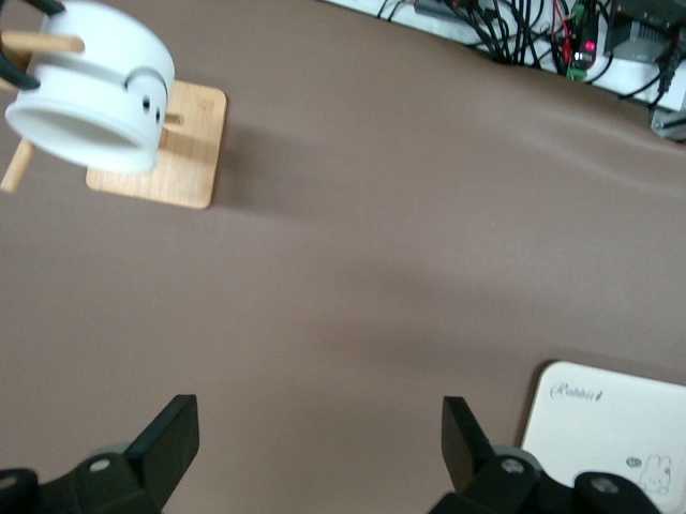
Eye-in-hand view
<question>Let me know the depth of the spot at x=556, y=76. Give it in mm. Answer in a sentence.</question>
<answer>Measured from the camera, the spot at x=556, y=76 is 608 millimetres away.</answer>
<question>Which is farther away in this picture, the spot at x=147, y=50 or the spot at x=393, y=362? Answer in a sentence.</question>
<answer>Of the two, the spot at x=147, y=50 and the spot at x=393, y=362, the farther is the spot at x=393, y=362.</answer>
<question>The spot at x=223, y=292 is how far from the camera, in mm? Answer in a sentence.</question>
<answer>The spot at x=223, y=292 lies at roughly 581 millimetres from the camera.</answer>
